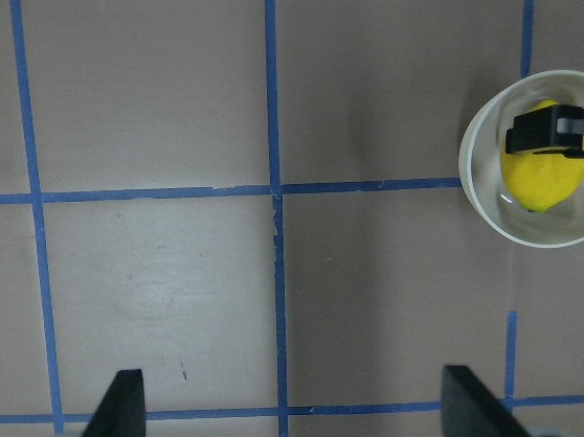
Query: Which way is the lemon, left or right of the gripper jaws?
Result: It's right for the lemon.
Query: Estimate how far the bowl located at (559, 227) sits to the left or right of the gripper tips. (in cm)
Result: Should be 26.6 centimeters to the right.
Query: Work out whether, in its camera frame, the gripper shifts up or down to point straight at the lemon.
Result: Up, as the camera sees it.
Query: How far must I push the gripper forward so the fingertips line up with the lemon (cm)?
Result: That'd be 27.0 centimeters.
